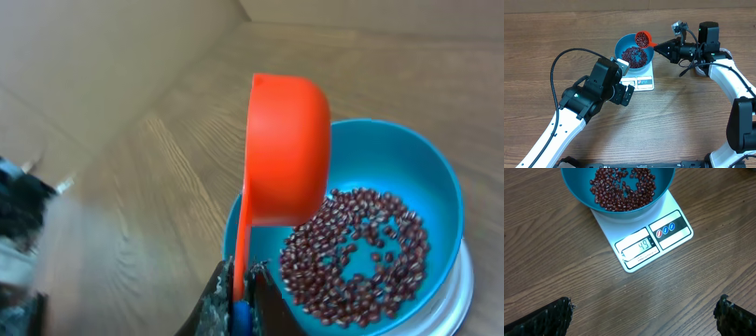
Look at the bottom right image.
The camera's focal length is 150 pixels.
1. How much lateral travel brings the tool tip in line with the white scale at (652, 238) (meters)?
right: 0.013 meters
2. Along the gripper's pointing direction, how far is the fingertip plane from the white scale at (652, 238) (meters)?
roughly 0.201 meters
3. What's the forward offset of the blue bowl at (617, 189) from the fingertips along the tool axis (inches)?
roughly 8.9 inches
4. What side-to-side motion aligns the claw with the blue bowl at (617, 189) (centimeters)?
left: 5.3 centimeters
